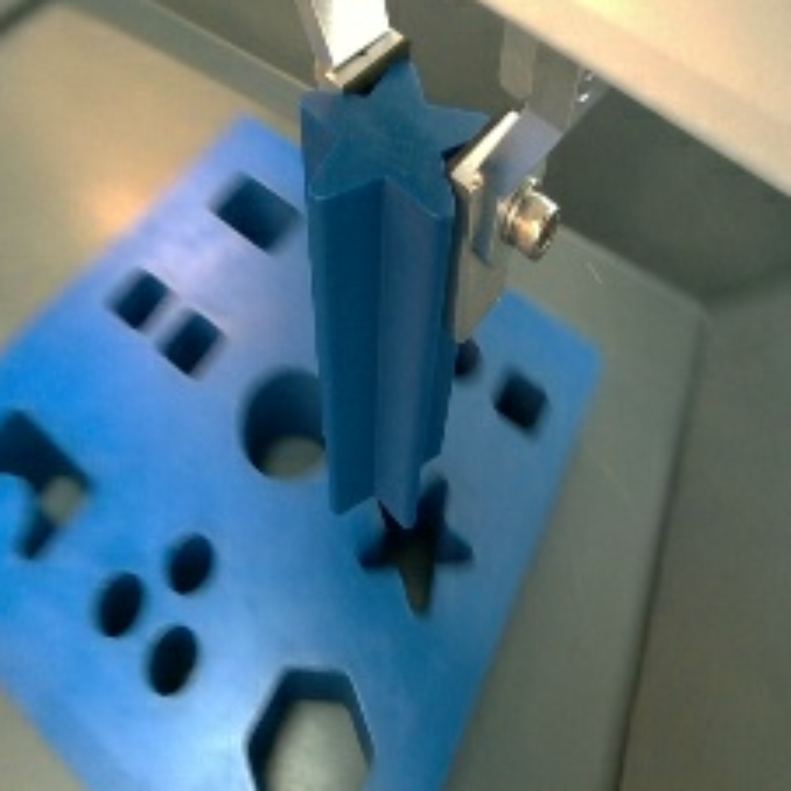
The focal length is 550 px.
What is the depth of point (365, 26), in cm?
12.8
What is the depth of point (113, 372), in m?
0.241
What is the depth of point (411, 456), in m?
0.149
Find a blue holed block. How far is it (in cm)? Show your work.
Pixel: (141, 561)
Opposite edges: (8, 350), (485, 668)
Apparent size = sqrt((485 - 8)^2 + (668 - 350)^2) = 573 px
Real size ≈ 22.7 cm
Distance from the camera = focal length * real size / apparent size = 550 * 22.7 / 573 = 21.8 cm
